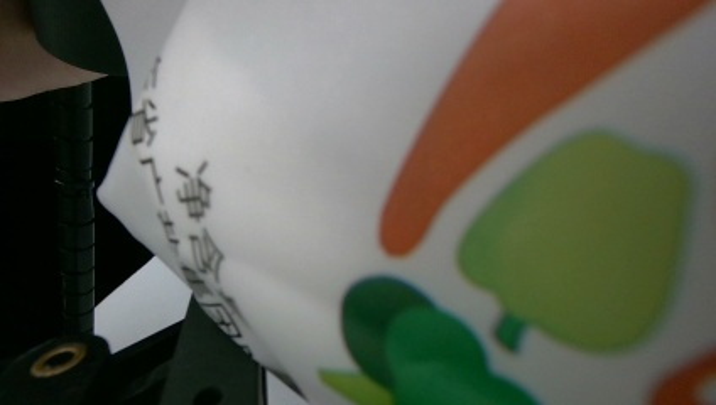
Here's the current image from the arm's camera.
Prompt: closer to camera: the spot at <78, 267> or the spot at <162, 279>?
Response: spot at <78, 267>

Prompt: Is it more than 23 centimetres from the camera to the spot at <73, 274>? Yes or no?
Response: no

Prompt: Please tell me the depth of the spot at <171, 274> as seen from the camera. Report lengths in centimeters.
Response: 32.3

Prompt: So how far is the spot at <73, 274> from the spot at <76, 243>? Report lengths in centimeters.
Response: 1.2

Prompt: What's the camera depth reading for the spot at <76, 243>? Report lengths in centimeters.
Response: 12.3

